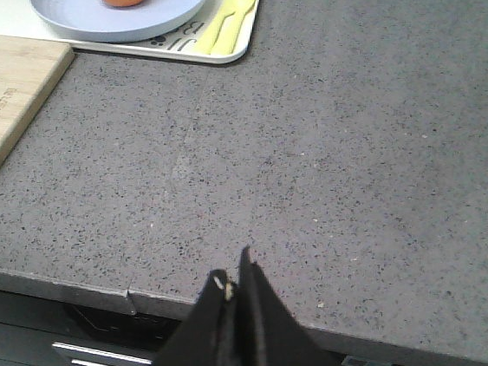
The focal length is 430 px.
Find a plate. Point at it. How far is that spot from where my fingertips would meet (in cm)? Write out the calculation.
Where the fingertips would meet: pixel (239, 300), depth ≈ 11.7 cm
Plate: pixel (72, 9), depth ≈ 55.6 cm
Forward = object depth - fingertip depth = 55.6 - 11.7 = 43.9 cm
Right of the fingertips ≈ -20.5 cm
Down from the fingertips ≈ -25.7 cm
Distance = sqrt(forward^2 + right^2 + down^2) = sqrt(43.9^2 + (-20.5)^2 + (-25.7)^2) = 54.8 cm
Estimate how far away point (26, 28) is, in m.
0.531
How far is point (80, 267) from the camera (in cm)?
32.8
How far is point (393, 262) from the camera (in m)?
0.329
